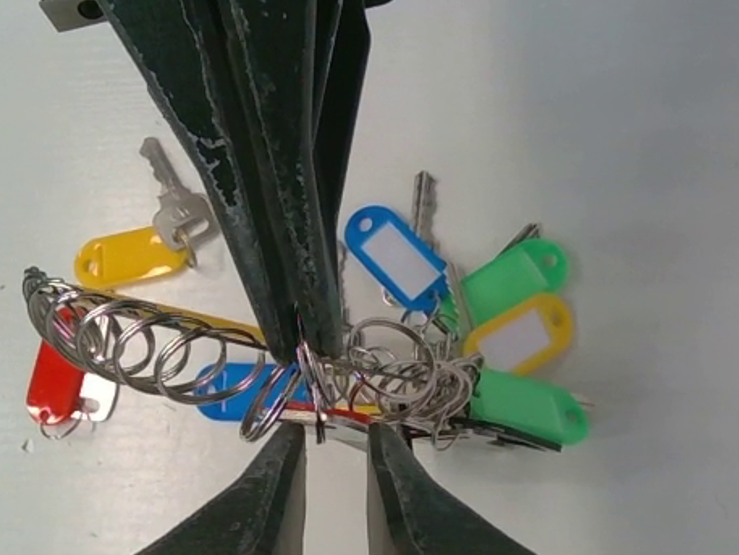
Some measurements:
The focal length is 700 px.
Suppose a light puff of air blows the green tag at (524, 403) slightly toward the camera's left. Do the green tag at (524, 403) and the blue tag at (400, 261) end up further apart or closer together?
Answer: closer together
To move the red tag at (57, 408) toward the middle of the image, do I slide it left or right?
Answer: right
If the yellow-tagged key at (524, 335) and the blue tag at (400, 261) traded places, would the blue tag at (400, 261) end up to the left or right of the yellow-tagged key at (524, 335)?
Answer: right
